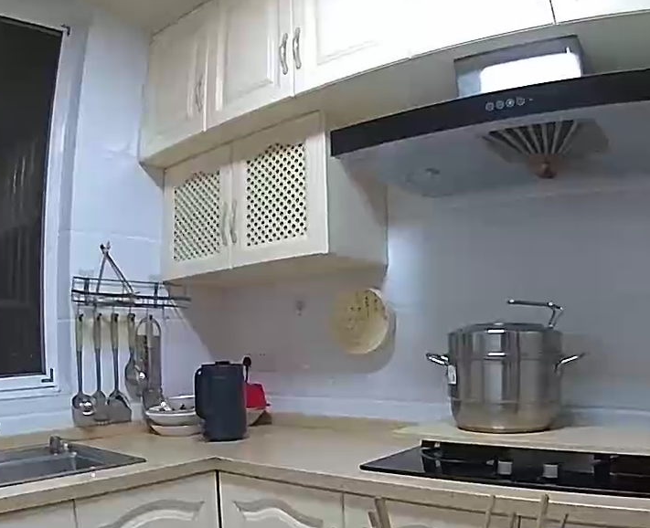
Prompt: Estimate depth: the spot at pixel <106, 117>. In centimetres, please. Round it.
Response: 189 centimetres.

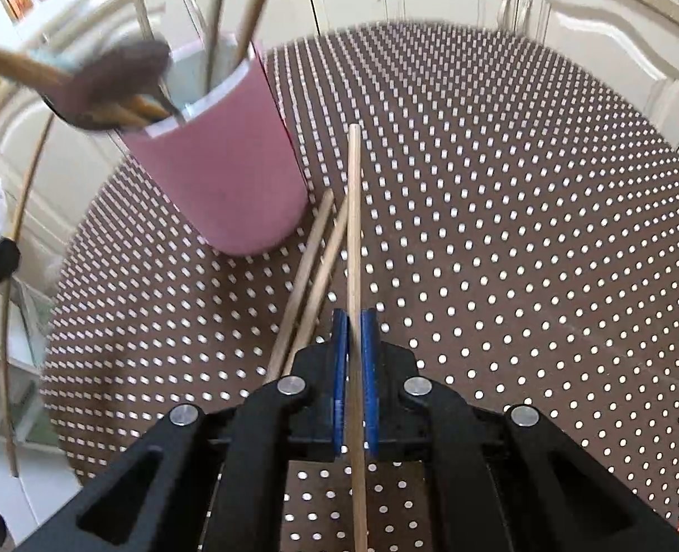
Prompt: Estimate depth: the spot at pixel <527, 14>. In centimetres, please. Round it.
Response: 41 centimetres.

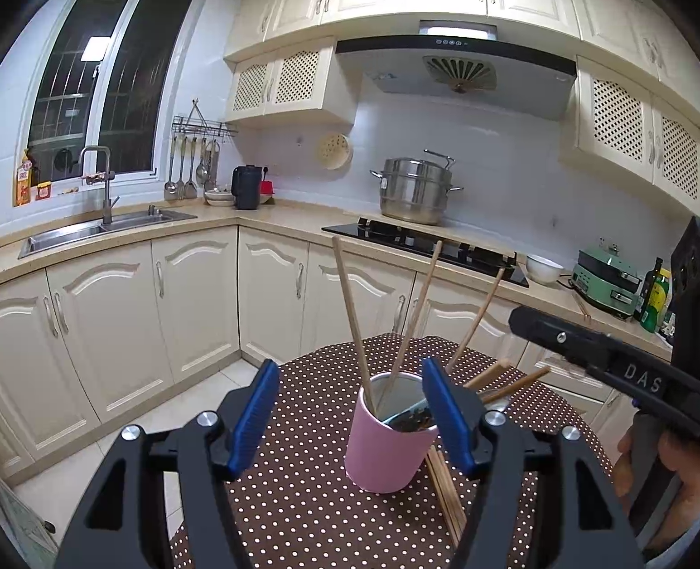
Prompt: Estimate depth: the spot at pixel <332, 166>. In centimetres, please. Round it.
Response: 146 centimetres.

